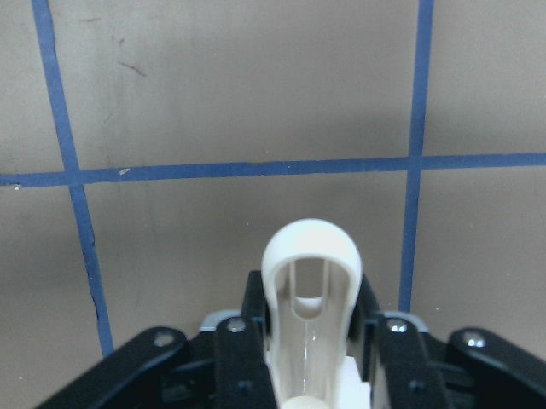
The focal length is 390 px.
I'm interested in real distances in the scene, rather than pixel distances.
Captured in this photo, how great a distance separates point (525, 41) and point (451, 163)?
9.3 centimetres

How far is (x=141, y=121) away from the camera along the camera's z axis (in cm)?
26.9

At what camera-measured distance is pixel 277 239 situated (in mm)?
137

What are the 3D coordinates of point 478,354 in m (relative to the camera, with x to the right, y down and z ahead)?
(0.050, 0.038, 0.098)

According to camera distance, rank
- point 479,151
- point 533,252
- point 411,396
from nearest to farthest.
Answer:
point 411,396
point 479,151
point 533,252

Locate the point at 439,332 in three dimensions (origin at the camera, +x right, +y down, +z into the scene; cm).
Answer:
(13.2, 10.5, 31.8)

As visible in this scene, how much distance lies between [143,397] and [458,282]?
0.909 feet

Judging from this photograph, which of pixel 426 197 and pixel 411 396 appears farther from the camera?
pixel 426 197

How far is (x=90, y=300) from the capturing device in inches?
11.74

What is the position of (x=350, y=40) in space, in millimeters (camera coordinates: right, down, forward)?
(49, -108, 261)

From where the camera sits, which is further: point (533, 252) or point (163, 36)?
point (533, 252)

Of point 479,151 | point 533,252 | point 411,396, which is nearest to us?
point 411,396

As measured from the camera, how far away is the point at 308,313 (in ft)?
0.504

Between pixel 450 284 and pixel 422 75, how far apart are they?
6.29 inches

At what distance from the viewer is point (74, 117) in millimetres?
266

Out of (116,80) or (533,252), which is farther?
(533,252)

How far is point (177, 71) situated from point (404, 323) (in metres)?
0.221

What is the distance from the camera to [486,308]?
315 millimetres

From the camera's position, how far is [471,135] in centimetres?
28.0

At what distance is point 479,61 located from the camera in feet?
0.878

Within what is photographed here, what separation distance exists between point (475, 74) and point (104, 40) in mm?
249

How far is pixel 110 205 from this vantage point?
11.10 inches
